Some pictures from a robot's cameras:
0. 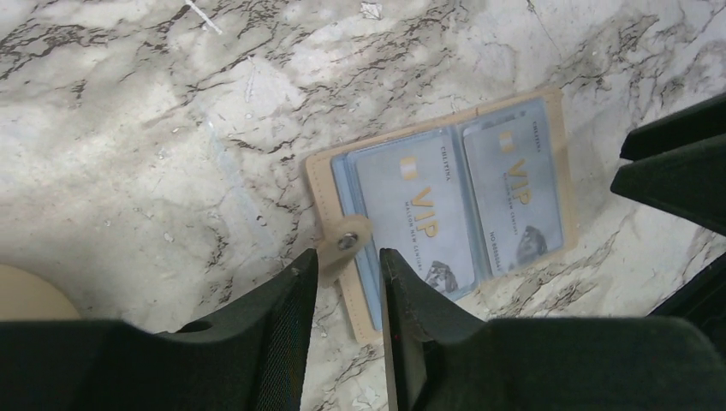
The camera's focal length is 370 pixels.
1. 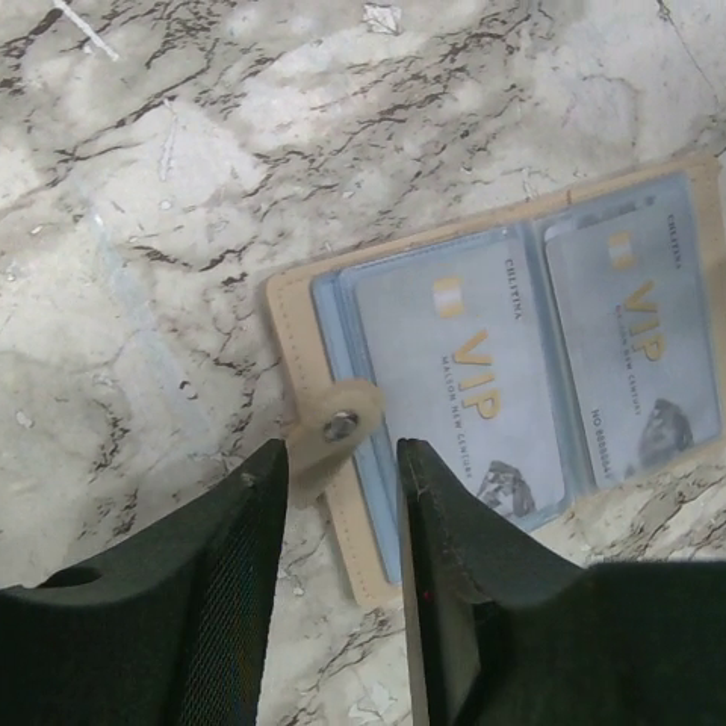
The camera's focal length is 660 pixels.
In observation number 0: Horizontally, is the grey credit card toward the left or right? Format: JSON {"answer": "right"}
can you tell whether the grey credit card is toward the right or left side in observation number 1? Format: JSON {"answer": "right"}
